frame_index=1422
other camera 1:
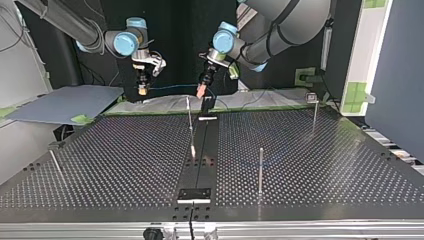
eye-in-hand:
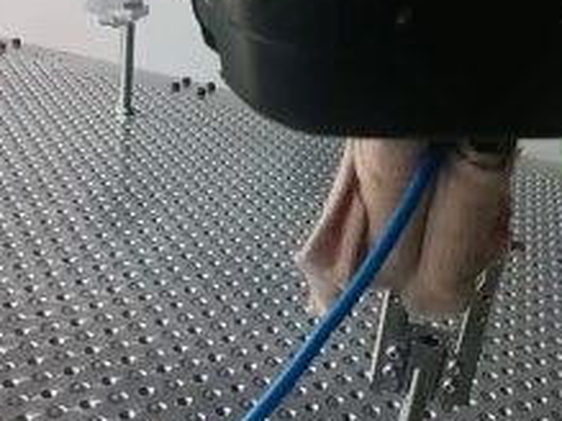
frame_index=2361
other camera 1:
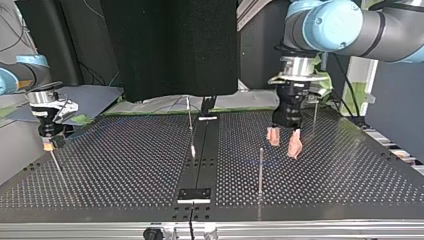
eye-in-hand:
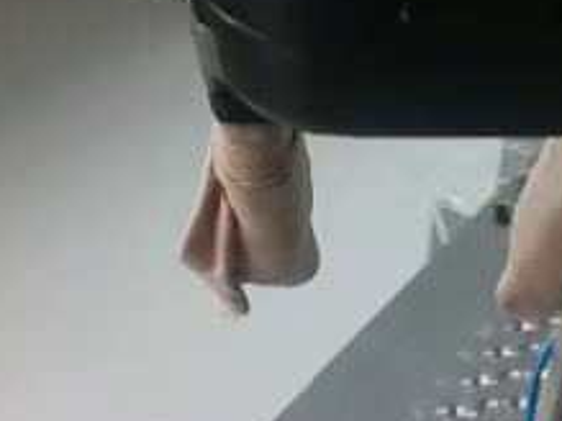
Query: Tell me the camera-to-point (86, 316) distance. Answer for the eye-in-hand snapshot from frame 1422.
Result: approximately 0.454 m
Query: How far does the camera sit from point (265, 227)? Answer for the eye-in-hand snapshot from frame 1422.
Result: approximately 0.592 m
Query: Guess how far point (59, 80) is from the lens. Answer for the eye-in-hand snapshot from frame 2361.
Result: approximately 1.894 m
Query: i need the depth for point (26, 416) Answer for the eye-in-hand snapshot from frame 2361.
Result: approximately 1.189 m
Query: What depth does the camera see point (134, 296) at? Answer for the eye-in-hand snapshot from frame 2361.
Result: approximately 1.347 m
